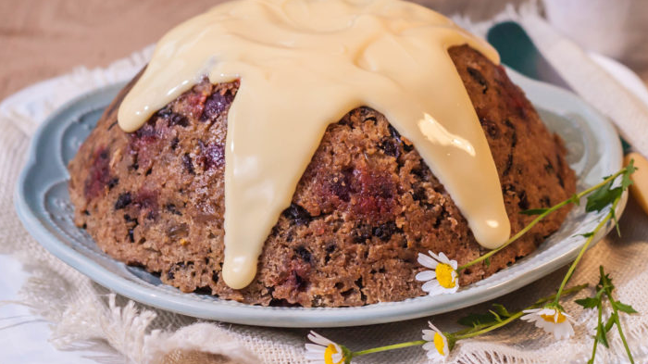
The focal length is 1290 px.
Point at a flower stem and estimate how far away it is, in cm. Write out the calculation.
Position in the image: (541, 217)
Opposite edges: (459, 272), (626, 169)
Apparent size = √((626 − 459)² + (272 − 169)²) = 196 px
True size ≈ 7.7 cm
Distance = focal length × true size / apparent size = 1290 × 7.7 / 196 = 50.7 cm
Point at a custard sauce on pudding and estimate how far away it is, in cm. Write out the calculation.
Position in the image: (318, 90)
Opposite edges: (138, 81), (477, 118)
Apparent size = √((477 − 138)² + (118 − 81)²) = 341 px
True size ≈ 13.3 cm
Distance = focal length × true size / apparent size = 1290 × 13.3 / 341 = 50.3 cm
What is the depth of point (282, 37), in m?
0.520
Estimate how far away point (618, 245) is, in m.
0.555
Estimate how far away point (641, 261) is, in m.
0.540
